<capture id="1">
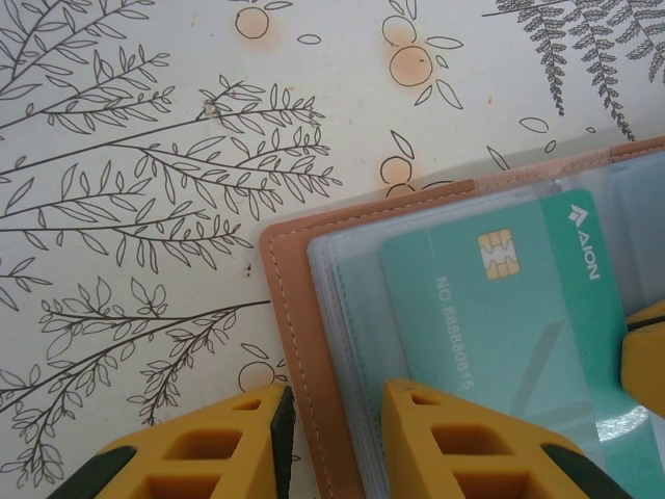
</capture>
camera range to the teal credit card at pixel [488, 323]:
3.9 inches.
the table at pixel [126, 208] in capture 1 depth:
3.7 inches.
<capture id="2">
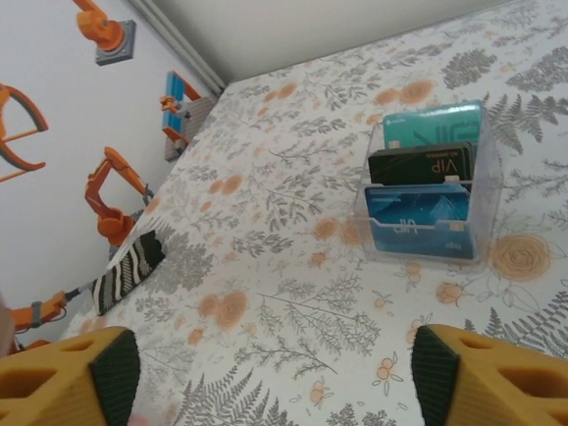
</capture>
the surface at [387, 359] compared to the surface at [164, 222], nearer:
The surface at [387, 359].
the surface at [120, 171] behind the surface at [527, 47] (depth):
15.1 inches.
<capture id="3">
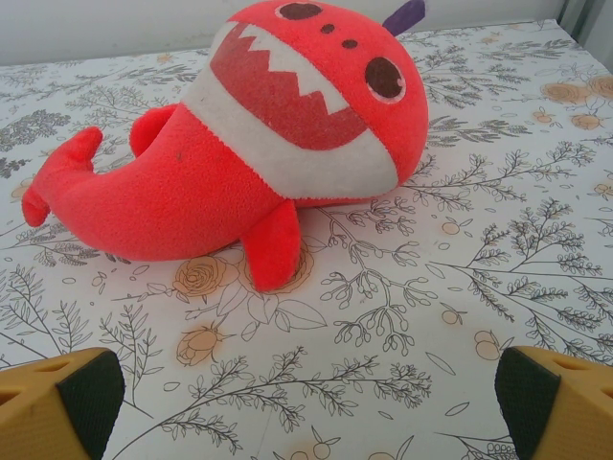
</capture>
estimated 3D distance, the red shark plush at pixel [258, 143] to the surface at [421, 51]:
10.1 inches.
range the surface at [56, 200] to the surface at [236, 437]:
5.7 inches.
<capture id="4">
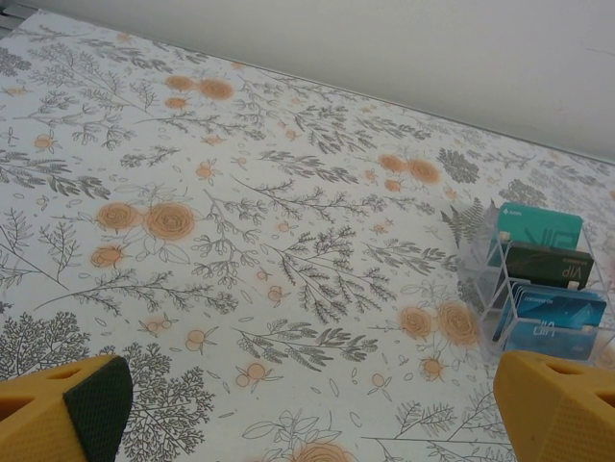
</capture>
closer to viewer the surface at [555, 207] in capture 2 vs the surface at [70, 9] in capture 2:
The surface at [555, 207] in capture 2.
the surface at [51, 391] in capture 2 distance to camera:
2.5 inches.
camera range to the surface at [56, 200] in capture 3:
7.5 inches.
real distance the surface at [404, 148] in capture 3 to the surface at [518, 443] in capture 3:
5.0 inches.
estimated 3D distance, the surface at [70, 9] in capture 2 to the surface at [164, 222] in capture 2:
17.4 inches.
